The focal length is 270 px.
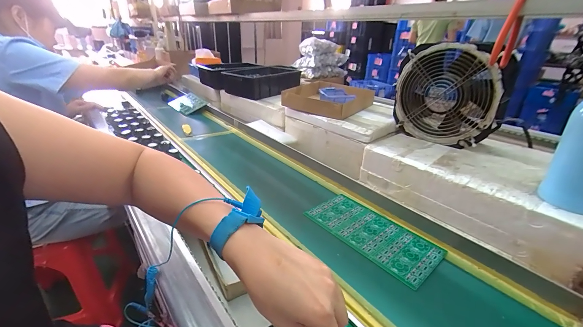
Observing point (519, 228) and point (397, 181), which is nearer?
point (519, 228)

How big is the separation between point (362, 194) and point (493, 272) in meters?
0.219

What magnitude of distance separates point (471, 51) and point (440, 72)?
7.3cm

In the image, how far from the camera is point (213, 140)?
30.91 inches

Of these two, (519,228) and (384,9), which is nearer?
(519,228)

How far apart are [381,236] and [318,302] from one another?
235 mm

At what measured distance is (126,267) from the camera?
1231 millimetres

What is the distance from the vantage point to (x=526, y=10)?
367 mm

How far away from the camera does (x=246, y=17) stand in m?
0.969

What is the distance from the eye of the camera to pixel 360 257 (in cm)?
38.1

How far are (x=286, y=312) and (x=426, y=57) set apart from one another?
0.586 m

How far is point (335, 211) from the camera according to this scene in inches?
18.73

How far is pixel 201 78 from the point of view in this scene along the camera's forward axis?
4.218 feet

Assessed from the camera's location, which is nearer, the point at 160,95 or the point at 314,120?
the point at 314,120

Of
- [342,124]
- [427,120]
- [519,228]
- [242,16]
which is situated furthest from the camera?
[242,16]

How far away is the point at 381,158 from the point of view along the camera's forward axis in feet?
1.958

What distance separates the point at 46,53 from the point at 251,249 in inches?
34.76

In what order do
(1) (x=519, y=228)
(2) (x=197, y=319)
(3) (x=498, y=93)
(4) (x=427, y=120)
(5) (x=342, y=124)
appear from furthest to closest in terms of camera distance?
(5) (x=342, y=124) → (4) (x=427, y=120) → (3) (x=498, y=93) → (1) (x=519, y=228) → (2) (x=197, y=319)

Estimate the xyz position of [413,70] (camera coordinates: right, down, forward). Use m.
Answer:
(0.279, -0.213, 0.608)

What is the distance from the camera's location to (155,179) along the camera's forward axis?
0.308 meters

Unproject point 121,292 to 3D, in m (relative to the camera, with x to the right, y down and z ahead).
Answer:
(-0.765, 0.581, 1.194)

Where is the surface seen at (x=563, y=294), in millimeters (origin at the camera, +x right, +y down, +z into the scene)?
(310, 149, 302)

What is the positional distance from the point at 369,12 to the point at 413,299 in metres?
0.520
